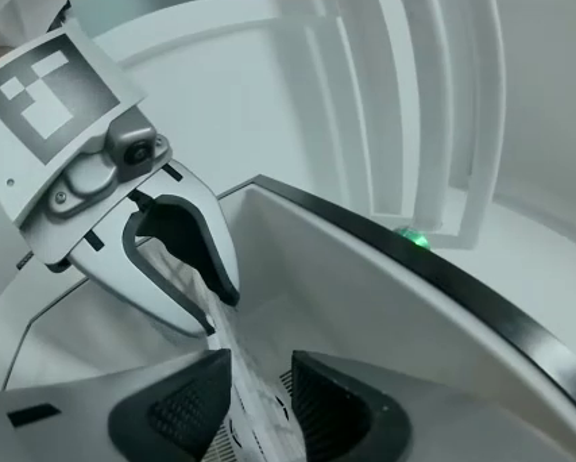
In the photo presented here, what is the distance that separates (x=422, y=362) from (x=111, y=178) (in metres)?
0.21

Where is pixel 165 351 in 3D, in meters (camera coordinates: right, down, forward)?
(-0.206, 0.203, 0.272)

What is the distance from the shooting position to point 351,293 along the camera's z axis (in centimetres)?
15.9

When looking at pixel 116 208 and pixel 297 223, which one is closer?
pixel 116 208

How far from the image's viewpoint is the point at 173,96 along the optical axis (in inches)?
20.79

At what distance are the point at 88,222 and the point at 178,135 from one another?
637 millimetres

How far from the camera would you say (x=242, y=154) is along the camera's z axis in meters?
0.73

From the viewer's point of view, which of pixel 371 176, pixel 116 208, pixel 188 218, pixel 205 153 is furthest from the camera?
pixel 371 176

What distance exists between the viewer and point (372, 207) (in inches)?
49.80

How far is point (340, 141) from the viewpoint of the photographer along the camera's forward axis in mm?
963

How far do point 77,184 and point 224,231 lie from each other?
0.09m

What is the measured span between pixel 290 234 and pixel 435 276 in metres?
0.15

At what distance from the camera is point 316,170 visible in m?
0.94

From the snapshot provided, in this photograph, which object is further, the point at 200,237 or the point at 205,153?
the point at 205,153

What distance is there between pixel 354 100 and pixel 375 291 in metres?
1.08

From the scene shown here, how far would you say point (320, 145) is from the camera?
2.979ft

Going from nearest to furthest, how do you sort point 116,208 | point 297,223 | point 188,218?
point 116,208 → point 188,218 → point 297,223

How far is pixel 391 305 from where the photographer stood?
0.12 metres

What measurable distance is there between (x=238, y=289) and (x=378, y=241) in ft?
0.33

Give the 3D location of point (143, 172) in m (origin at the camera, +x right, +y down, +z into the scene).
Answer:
(-0.085, -0.037, 0.103)

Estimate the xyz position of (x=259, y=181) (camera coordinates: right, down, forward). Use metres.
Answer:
(-0.036, -0.064, 0.263)

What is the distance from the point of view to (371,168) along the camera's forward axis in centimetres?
114.5

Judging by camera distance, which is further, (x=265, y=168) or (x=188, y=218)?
(x=265, y=168)
